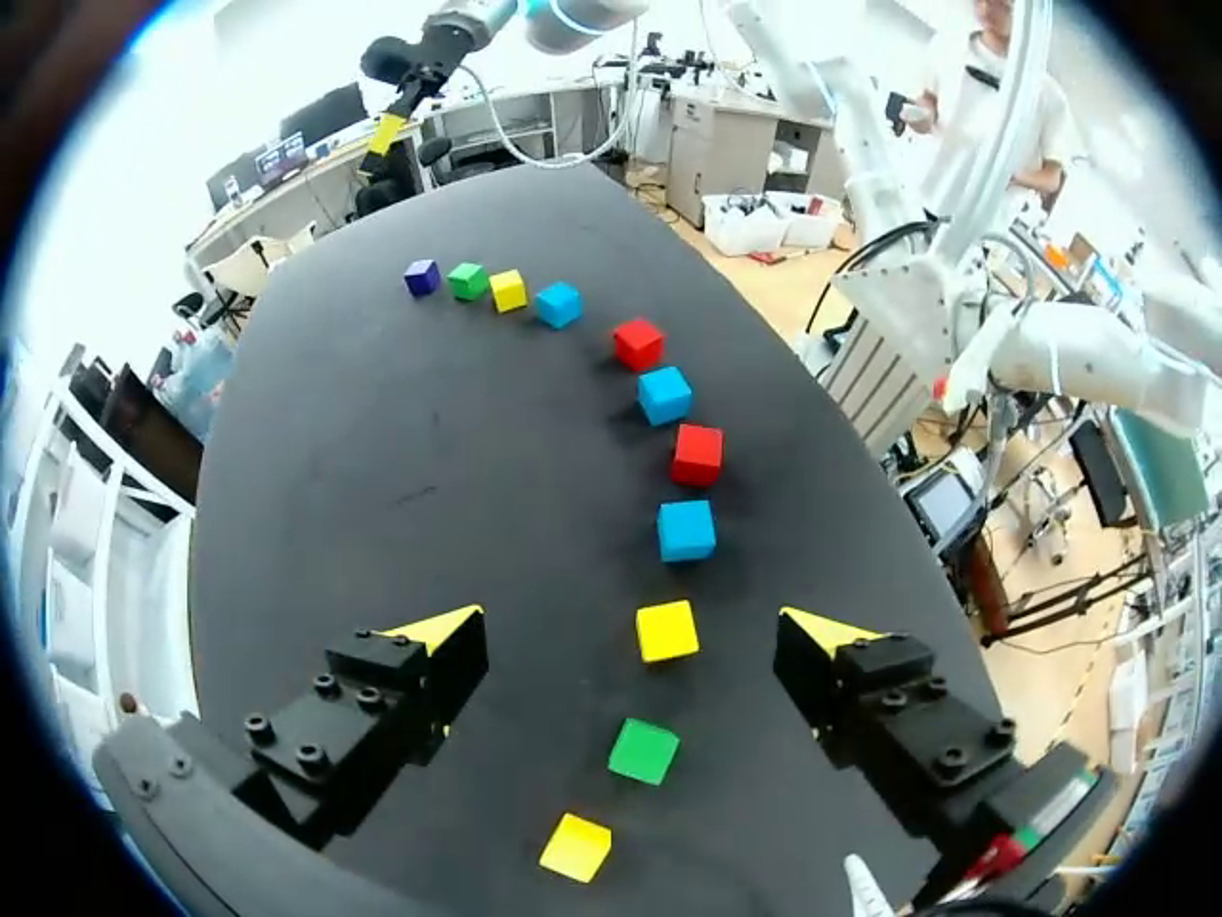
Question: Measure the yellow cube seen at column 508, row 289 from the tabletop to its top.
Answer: 3.1 cm

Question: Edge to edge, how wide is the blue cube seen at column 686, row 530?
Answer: 3.3 cm

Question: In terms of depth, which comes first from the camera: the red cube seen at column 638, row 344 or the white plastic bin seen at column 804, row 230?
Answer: the red cube

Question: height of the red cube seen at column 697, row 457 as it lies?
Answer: 3.0 cm

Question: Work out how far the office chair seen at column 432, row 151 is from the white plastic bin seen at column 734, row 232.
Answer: 163.5 cm

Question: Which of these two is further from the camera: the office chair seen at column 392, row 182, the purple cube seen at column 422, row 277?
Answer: the office chair

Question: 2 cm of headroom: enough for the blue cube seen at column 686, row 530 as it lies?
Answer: no

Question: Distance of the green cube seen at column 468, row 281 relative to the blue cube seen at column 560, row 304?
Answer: 11.8 cm

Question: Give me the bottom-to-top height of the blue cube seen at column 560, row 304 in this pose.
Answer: 3.0 cm

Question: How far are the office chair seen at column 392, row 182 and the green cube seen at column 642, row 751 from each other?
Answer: 256.3 cm

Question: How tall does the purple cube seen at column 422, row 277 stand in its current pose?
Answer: 3.2 cm

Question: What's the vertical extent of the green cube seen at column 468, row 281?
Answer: 3.0 cm

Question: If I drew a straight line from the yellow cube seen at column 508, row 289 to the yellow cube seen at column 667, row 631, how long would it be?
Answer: 33.7 cm

